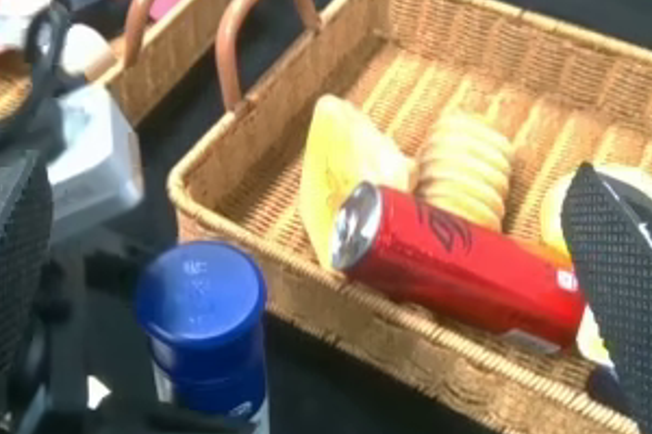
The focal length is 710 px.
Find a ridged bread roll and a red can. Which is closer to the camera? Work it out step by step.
Ridged bread roll: at (466, 166), depth ≈ 47.5 cm
Red can: at (459, 263), depth ≈ 37.5 cm
Compare the depths: 37.5 < 47.5
Closer: red can
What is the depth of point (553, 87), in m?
0.570
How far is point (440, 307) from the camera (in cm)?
39.0
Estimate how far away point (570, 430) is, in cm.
36.8
